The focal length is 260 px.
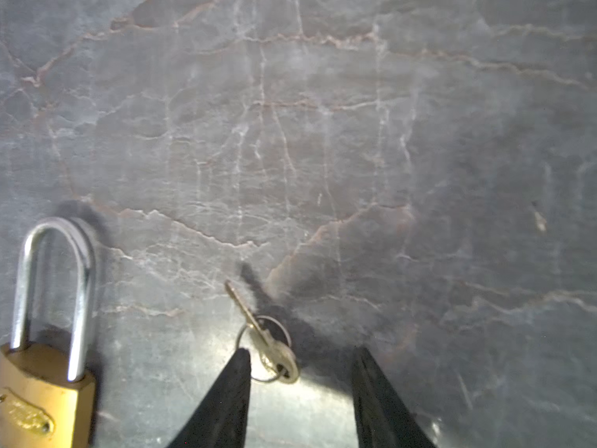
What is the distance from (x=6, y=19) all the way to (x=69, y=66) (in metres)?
0.055

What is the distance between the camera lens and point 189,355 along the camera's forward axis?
0.122 meters

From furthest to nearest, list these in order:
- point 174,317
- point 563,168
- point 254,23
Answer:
point 174,317 > point 254,23 > point 563,168

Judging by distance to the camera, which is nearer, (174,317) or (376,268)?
(376,268)

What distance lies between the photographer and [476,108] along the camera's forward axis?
0.082m

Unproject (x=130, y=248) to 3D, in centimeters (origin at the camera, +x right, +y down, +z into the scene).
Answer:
(-8.0, 1.1, 12.7)

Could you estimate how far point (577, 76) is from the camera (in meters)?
0.075

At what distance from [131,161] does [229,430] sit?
0.111m

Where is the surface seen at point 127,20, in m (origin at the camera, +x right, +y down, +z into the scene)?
(-0.078, -0.088, 0.118)

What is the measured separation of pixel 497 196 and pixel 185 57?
0.423 ft

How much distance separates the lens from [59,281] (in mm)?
143

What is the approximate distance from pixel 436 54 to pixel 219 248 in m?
0.104

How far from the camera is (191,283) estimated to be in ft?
0.389

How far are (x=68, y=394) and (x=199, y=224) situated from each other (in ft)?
0.328

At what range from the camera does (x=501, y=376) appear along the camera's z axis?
87mm

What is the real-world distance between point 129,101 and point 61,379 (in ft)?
0.424

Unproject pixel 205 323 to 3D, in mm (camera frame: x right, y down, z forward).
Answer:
(-41, 41, 118)

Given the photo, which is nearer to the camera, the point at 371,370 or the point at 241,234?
the point at 371,370

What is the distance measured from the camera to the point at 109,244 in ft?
0.429

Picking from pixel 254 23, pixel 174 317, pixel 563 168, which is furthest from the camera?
pixel 174 317

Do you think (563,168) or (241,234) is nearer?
(563,168)

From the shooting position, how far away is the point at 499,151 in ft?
0.268

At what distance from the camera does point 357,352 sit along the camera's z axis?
99 millimetres
